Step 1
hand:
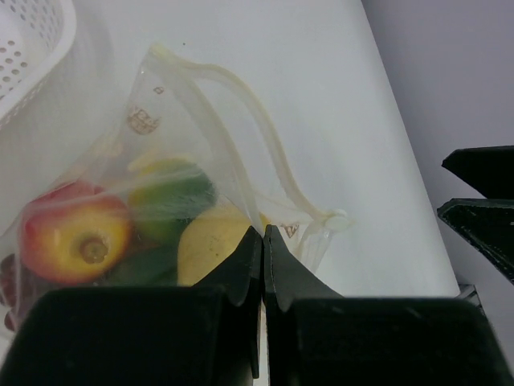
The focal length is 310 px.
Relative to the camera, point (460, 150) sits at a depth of 19.8 centimeters.
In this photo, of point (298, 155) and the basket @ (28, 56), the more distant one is point (298, 155).
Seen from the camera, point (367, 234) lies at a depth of 53.1 centimeters.
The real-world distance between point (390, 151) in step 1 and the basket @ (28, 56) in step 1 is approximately 58.6 centimeters.
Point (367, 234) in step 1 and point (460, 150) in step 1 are 35.2 centimeters apart.
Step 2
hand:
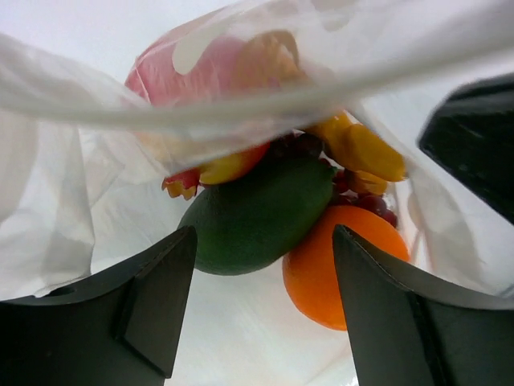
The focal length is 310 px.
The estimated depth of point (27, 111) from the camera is 22.9 centimeters.
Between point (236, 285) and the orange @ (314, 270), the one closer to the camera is the orange @ (314, 270).
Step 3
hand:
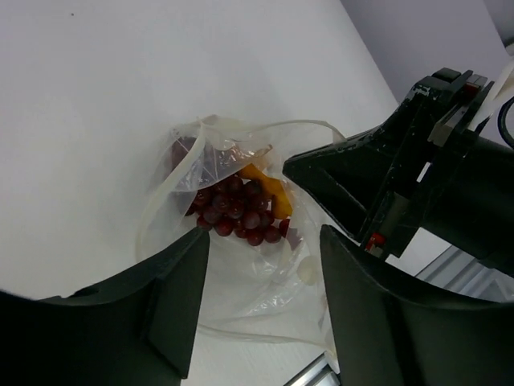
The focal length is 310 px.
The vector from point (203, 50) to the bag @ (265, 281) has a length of 32.6 centimeters.
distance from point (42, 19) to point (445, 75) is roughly 43.7 centimeters
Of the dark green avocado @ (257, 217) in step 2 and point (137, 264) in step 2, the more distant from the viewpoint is the dark green avocado @ (257, 217) in step 2.
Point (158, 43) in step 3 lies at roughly 41.7 centimeters from the camera.
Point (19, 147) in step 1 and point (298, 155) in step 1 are 35.1 centimeters apart.
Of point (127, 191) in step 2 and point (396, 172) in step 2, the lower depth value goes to point (396, 172) in step 2.
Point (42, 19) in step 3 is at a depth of 36.9 centimeters.
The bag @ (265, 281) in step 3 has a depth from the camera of 38.9 centimeters.
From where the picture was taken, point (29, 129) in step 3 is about 33.2 centimeters away.
